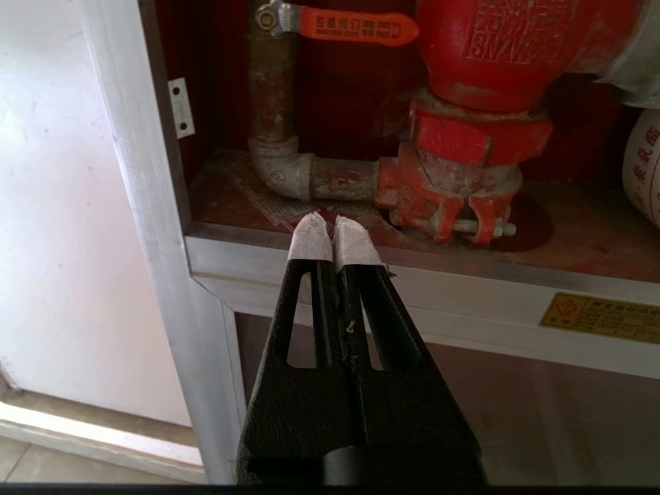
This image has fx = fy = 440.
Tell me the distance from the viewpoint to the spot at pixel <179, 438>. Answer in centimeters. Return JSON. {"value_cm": 96.9}
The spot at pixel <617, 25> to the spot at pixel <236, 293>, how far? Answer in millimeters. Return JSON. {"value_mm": 293}
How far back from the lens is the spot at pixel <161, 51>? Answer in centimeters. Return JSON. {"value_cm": 25.4}
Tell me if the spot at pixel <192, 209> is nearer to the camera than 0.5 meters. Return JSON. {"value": true}
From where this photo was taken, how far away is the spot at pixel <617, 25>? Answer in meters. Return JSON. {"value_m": 0.250}
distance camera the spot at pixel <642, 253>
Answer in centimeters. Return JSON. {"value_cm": 33.6}
